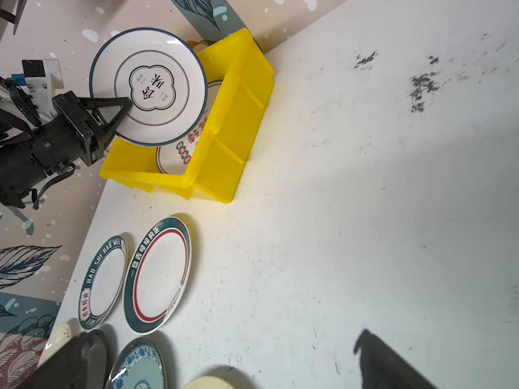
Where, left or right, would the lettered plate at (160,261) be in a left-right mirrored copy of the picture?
right

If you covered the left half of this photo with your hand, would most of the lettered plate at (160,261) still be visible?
no

